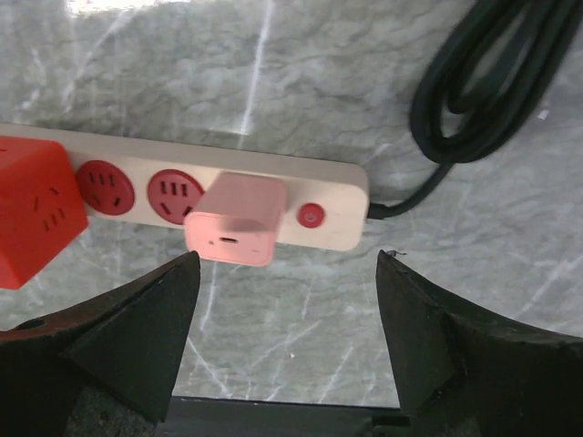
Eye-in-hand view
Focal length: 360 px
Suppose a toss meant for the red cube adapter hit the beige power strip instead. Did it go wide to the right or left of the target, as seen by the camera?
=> right
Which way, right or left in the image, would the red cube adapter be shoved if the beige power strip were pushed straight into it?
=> left
